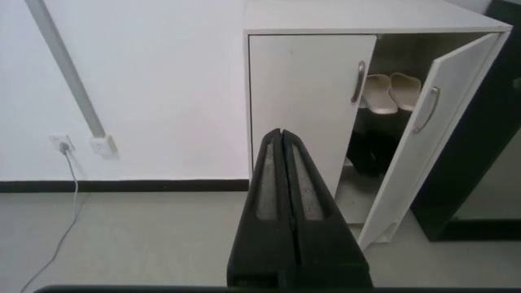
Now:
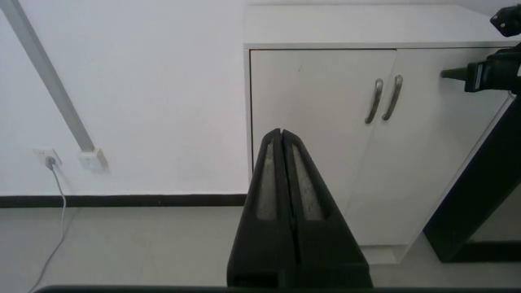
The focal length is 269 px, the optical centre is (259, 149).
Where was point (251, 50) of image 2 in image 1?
[249, 36]
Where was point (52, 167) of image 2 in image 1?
[66, 152]
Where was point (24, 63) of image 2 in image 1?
[44, 53]
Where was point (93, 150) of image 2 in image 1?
[104, 136]
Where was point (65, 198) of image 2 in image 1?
[77, 183]
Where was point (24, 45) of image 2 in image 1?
[46, 37]
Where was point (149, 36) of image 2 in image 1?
[158, 28]
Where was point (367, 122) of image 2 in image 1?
[353, 101]
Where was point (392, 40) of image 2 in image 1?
[372, 27]
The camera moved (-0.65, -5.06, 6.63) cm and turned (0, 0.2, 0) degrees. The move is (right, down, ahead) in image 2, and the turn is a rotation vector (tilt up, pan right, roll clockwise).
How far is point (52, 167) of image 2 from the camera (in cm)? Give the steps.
In image 1: (66, 152)
Lens distortion: small
With the camera's turn undone = (66, 152) rotated by (0, -0.2, 0) degrees = (65, 152)
Parallax in y = 152 − 167 = -15 px
Pixels from centre = 152 − 149 = 3 px
Depth = (focal length × move down − pixels from centre × move ahead) / parallax = (269 × (-5.06) − 3 × 6.63) / (-15) = (-1361.14 − 19.89) / (-15) = -1381.03 / (-15) = 92.1 cm
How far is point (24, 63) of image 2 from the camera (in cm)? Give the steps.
In image 1: (44, 53)
Lens distortion: small
With the camera's turn undone = (44, 53) rotated by (0, -0.2, 0) degrees = (42, 53)
Parallax in x = 42 − 24 = 18 px
Pixels from centre = 42 − 259 = -217 px
Depth = (focal length × move right − pixels from centre × move ahead) / parallax = (269 × (-0.65) − (-217) × 6.63) / 18 = (-174.85 − (-1438.71)) / 18 = 1263.86 / 18 = 70.2 cm
